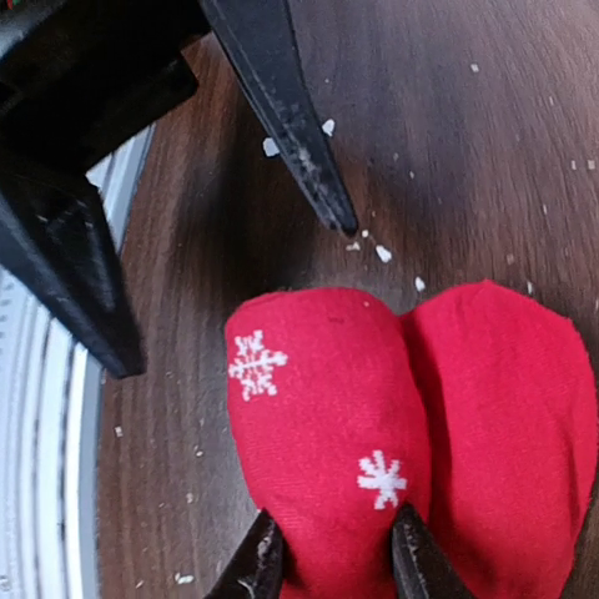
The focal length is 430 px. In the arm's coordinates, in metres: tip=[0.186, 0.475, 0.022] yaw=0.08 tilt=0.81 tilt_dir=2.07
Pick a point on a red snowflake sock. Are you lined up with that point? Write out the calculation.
Red snowflake sock: pixel (328, 418)
Where the gripper would land if lowered straight down: (339, 524)
Error right in the image ≈ 0.009 m (measured parallel to the ground, though from here the point appears left of the landing spot)
Error up in the image ≈ 0.026 m
Image right, in the arm's axes = (cos(yaw), sin(yaw)) = (cos(0.08), sin(0.08)) = (0.997, 0.080)
Image up, in the arm's axes = (-sin(yaw), cos(yaw)) = (-0.080, 0.997)
Move = error right × image right + error up × image up = 0.009 × (0.997, 0.080) + 0.026 × (-0.080, 0.997) = (0.007, 0.027) m
New position = tip + move = (0.186, 0.475) + (0.007, 0.027) = (0.193, 0.502) m
Distance to move = √(0.007² + 0.027²) = 0.028 m
Lined up (within 0.02 m)? 0.028 ≥ 0.02, so no
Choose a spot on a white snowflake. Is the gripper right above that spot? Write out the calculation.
White snowflake: pixel (253, 367)
Where the gripper would land if lowered straight down: (339, 524)
Error right in the image ≈ -0.007 m
Error up in the image ≈ 0.037 m
Image right, in the arm's axes = (cos(yaw), sin(yaw)) = (cos(0.08), sin(0.08)) = (0.997, 0.080)
Image up, in the arm's axes = (-sin(yaw), cos(yaw)) = (-0.080, 0.997)
Move = error right × image right + error up × image up = -0.007 × (0.997, 0.080) + 0.037 × (-0.080, 0.997) = (-0.010, 0.036) m
New position = tip + move = (0.186, 0.475) + (-0.010, 0.036) = (0.176, 0.511) m
Distance to move = √((-0.010)² + 0.036²) = 0.037 m
Lined up (within 0.02 m)? 0.037 ≥ 0.02, so no
